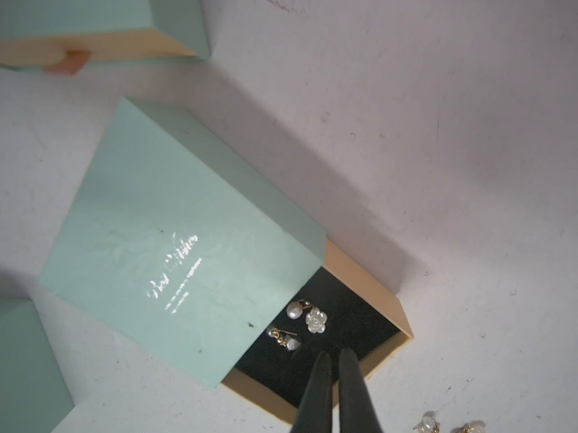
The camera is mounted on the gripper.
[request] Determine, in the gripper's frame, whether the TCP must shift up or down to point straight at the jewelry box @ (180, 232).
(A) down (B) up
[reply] (B)
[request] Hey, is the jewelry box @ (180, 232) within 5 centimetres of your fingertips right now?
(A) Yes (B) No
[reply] (B)
